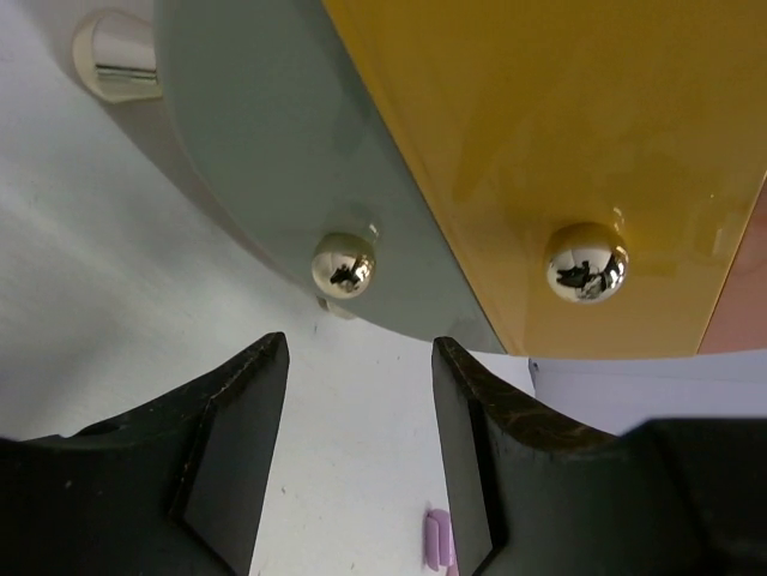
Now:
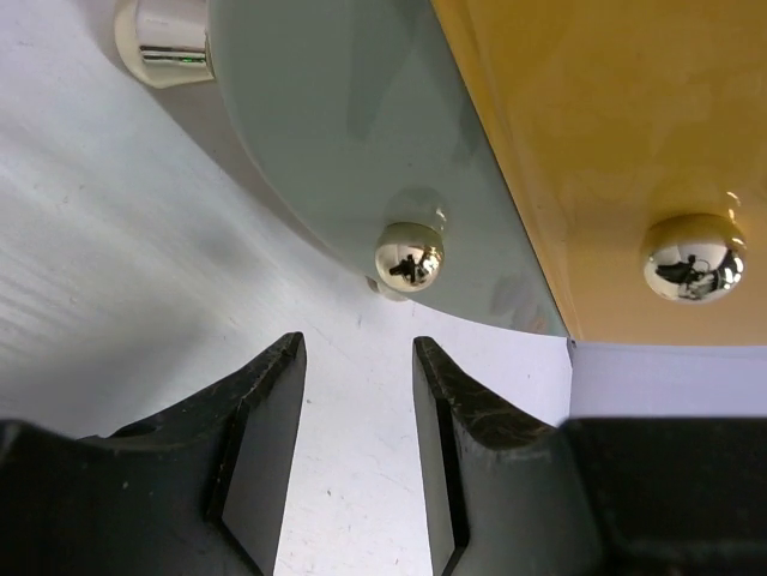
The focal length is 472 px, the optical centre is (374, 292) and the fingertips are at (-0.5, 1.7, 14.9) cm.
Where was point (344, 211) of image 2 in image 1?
[285, 224]
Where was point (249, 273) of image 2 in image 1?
[197, 283]
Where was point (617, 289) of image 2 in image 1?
[531, 297]
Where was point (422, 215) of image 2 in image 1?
[357, 228]
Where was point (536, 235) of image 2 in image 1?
[456, 245]
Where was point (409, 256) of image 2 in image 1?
[343, 265]
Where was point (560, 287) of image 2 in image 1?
[486, 299]
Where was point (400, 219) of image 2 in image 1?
[337, 230]
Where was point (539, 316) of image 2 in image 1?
[476, 331]
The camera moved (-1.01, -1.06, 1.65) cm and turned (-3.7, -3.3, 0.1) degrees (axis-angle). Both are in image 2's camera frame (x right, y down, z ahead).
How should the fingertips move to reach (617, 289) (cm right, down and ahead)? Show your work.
Same point in image 1: (531, 297)
Lens distortion: small
Corrected for the turn = (531, 297) rotated by (3.7, 3.3, -0.1) degrees = (562, 266)
Shift in x = 562 - 617 = -55 px
Pixels from centre = 562 - 374 = 188 px
Depth = (focal length * move right - pixels from centre * move ahead) / shift = (472 * (-1.01) - 188 * 1.65) / (-55) = (-476.72 - 310.2) / (-55) = -786.92 / (-55) = 14.3 cm
Right of the camera = (x - centre x) * depth / focal length = (617 - 374) * 14.3 / 472 = 7.4 cm
Down from the camera = (y - centre y) * depth / focal length = (289 - 292) * 14.3 / 472 = -0.1 cm
From the fingertips = (right, down, depth) - fingertips = (7.4, -0.1, 14.3) - (-0.5, 1.7, 14.9) = (7.9, -1.8, -0.6) cm
Between the fingers? no
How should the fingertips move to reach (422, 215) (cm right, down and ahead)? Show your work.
Same point in image 1: (357, 228)
Lens distortion: small
Corrected for the turn = (357, 228) rotated by (3.7, 3.3, -0.1) degrees = (384, 197)
Shift in x = 384 - 422 = -38 px
Pixels from centre = 384 - 374 = 10 px
Depth = (focal length * move right - pixels from centre * move ahead) / shift = (472 * (-1.01) - 10 * 1.65) / (-38) = (-476.72 - 16.5) / (-38) = -493.22 / (-38) = 13.0 cm
Right of the camera = (x - centre x) * depth / focal length = (422 - 374) * 13.0 / 472 = 1.3 cm
Down from the camera = (y - centre y) * depth / focal length = (215 - 292) * 13.0 / 472 = -2.1 cm
From the fingertips = (right, down, depth) - fingertips = (1.3, -2.1, 13.0) - (-0.5, 1.7, 14.9) = (1.8, -3.8, -1.9) cm
Between the fingers? no
